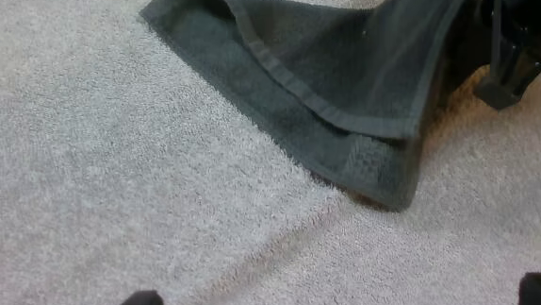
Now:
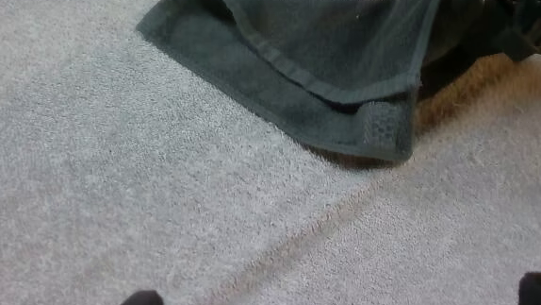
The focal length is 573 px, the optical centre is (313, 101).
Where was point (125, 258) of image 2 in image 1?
[126, 249]
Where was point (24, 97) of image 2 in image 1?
[25, 89]
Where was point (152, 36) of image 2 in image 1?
[154, 26]
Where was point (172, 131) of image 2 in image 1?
[174, 124]
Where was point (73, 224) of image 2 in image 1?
[74, 215]
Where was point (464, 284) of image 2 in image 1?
[464, 278]
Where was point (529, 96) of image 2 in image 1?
[530, 91]
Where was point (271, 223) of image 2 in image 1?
[272, 215]
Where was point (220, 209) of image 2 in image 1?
[221, 201]
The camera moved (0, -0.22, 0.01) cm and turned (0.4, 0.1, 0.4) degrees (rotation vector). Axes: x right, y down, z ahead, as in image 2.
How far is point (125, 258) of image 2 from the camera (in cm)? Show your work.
Match in image 1: (126, 249)
Lens distortion: small
Without the rotation = (126, 249) rotated by (-0.4, -0.1, -0.4) degrees = (126, 255)
Shift in y = 255 − 258 = -3 px, too small to triangulate
Depth ≈ 34.6 cm
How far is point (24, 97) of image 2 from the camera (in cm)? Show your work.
Match in image 1: (25, 89)
Lens distortion: small
Without the rotation = (25, 89) rotated by (-0.4, -0.1, -0.4) degrees = (24, 95)
Shift in y = 95 − 97 = -2 px, too small to triangulate
Depth ≈ 39.2 cm
